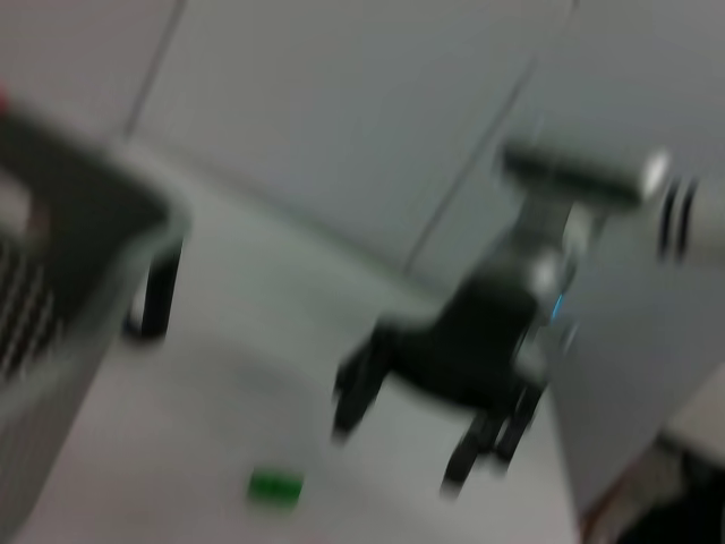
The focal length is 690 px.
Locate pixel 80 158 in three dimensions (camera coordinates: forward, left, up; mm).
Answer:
(306, 120, 52)

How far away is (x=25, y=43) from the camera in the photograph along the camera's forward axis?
0.571 meters

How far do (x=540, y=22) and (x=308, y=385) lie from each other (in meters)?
0.494

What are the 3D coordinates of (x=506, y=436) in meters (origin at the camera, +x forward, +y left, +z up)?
(0.386, -0.084, -0.089)

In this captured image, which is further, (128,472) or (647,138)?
(647,138)

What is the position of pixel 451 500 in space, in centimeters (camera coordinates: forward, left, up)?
(51.7, -7.2, -16.7)

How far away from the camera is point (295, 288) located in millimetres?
707

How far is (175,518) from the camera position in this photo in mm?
387

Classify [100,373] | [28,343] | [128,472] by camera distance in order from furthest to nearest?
[100,373] → [128,472] → [28,343]

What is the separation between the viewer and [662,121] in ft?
2.597

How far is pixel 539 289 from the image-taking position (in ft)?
1.328

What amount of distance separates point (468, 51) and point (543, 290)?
472 millimetres

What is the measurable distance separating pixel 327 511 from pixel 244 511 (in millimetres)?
60

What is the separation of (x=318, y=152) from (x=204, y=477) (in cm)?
51.9

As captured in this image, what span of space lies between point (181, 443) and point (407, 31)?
55.4 cm

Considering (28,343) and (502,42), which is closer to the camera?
(28,343)

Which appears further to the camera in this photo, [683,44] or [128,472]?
[683,44]

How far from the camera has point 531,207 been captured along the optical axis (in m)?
0.447

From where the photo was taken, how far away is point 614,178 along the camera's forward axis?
0.400m

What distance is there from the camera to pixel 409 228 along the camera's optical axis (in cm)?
87.6

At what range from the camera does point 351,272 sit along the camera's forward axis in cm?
81.3

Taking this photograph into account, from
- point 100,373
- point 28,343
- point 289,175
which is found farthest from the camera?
point 289,175

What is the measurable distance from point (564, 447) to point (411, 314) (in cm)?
31.3
